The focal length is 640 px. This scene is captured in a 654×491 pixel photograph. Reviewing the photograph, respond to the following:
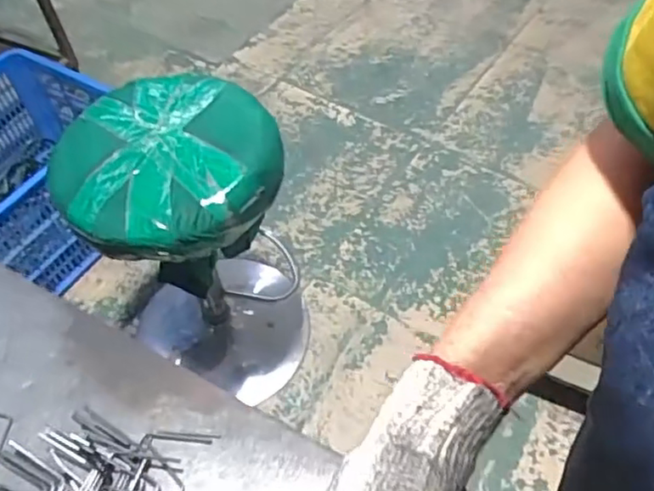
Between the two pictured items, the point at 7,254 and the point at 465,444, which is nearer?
the point at 465,444

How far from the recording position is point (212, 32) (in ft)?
6.83

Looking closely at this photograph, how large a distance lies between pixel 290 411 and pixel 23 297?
2.451 ft

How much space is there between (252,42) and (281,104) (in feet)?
0.95

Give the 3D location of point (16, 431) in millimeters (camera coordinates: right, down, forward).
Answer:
(-257, 155, 533)

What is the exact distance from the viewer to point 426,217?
60.26 inches

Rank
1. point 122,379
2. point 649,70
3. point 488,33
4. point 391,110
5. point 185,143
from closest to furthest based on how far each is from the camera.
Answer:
point 649,70 < point 122,379 < point 185,143 < point 391,110 < point 488,33

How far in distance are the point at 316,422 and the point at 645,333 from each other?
1077 millimetres

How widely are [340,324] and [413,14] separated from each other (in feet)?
3.64

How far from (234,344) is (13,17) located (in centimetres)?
174.3

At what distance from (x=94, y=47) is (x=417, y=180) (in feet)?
3.95

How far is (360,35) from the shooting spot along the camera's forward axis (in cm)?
192.3

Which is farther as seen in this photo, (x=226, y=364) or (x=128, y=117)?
(x=226, y=364)

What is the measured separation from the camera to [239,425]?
0.53 meters

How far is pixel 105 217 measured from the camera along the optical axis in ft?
2.82

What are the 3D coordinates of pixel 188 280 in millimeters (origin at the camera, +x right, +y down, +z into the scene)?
(-219, 56, 1021)

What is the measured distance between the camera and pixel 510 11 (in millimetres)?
2000

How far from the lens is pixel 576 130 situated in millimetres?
1689

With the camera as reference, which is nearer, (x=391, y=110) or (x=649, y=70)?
(x=649, y=70)

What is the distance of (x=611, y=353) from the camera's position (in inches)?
9.81

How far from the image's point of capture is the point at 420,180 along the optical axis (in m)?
1.59

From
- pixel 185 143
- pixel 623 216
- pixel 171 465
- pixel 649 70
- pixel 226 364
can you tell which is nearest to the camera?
pixel 649 70

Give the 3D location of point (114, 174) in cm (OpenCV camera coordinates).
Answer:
(-29.6, -9.9, 89.4)
